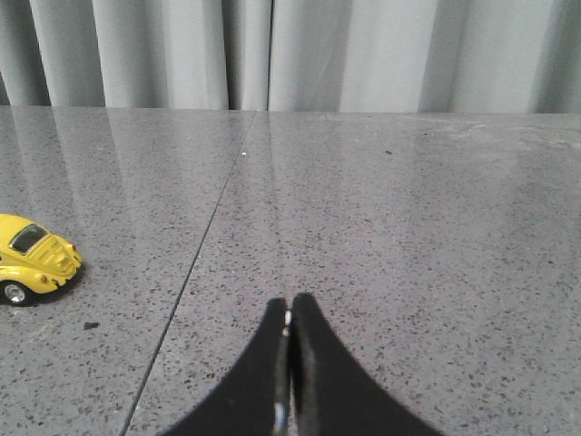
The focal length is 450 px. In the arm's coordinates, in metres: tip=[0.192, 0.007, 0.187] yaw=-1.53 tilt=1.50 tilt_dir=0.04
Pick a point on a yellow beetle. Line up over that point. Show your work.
Yellow beetle: pixel (34, 257)
Where the gripper would land: below the image
Offset right in the image ≈ -0.149 m
Offset up in the image ≈ 0.125 m
Image right, in the arm's axes = (cos(yaw), sin(yaw)) = (cos(-1.53), sin(-1.53)) = (0.041, -0.999)
Image up, in the arm's axes = (-sin(yaw), cos(yaw)) = (0.999, 0.041)
Move = offset right × image right + offset up × image up = -0.149 × (0.041, -0.999) + 0.125 × (0.999, 0.041) = (0.119, 0.154) m
Target = tip + move = (0.192, 0.007) + (0.119, 0.154) = (0.311, 0.161) m
Length of the move = √(0.119² + 0.154²) = 0.195 m
Lined up before the move (within 0.02 m)? 0.195 ≥ 0.02, so no
